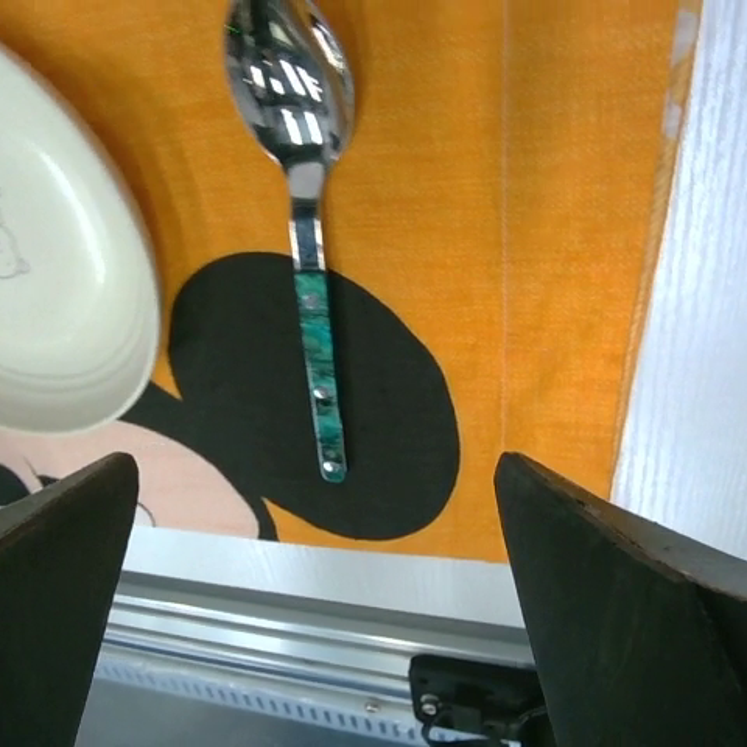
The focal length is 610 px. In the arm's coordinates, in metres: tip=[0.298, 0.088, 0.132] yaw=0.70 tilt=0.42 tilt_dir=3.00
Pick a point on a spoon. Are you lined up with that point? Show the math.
Spoon: pixel (287, 66)
Spot straight below the gripper: (397, 288)
Gap right in the image ≈ -0.032 m
Gap up in the image ≈ 0.080 m
Image right, in the arm's axes = (cos(yaw), sin(yaw)) = (cos(0.70), sin(0.70)) = (0.765, 0.644)
Image up, in the arm's axes = (-sin(yaw), cos(yaw)) = (-0.644, 0.765)
Move = gap right × image right + gap up × image up = -0.032 × (0.765, 0.644) + 0.080 × (-0.644, 0.765) = (-0.076, 0.041) m
Target = tip + move = (0.298, 0.088) + (-0.076, 0.041) = (0.222, 0.129) m
Distance to move = √((-0.076)² + 0.041²) = 0.086 m
Lined up (within 0.02 m)? 0.086 ≥ 0.02, so no
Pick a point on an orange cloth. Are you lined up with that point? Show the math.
Orange cloth: pixel (494, 179)
Spot straight below the gripper: (397, 288)
Gap right in the image ≈ 0.030 m
Gap up in the image ≈ 0.045 m
Image right, in the arm's axes = (cos(yaw), sin(yaw)) = (cos(0.70), sin(0.70)) = (0.765, 0.644)
Image up, in the arm's axes = (-sin(yaw), cos(yaw)) = (-0.644, 0.765)
Move = gap right × image right + gap up × image up = 0.030 × (0.765, 0.644) + 0.045 × (-0.644, 0.765) = (-0.006, 0.054) m
Target = tip + move = (0.298, 0.088) + (-0.006, 0.054) = (0.292, 0.142) m
Distance to move = √((-0.006)² + 0.054²) = 0.054 m
Lined up (within 0.02 m)? 0.054 ≥ 0.02, so no
